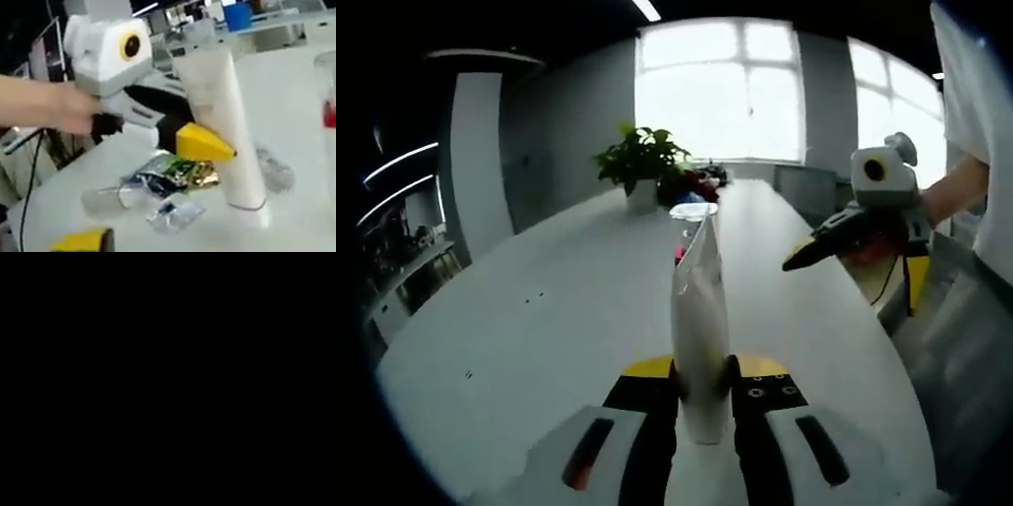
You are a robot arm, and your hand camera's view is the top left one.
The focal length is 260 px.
Between point [176, 6] and point [242, 204], the one that lies farther from the camera is point [176, 6].
Straight-line distance, point [214, 242] to the white tube @ [228, 135]: 5.0 inches.
Measured in 3D, the distance from point [329, 16] to point [226, 15] is 48.9 inches.
